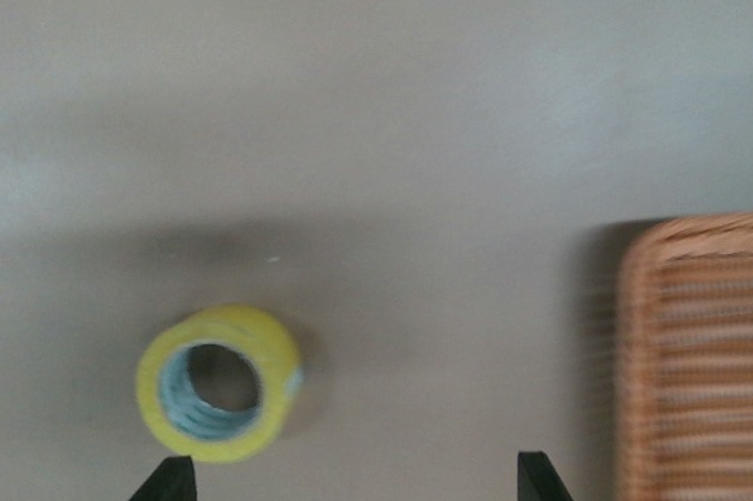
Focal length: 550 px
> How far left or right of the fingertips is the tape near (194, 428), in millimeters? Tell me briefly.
123mm to the left, roughly.
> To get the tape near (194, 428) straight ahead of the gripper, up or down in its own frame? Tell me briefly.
It's down.
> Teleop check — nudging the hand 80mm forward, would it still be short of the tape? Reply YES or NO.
YES
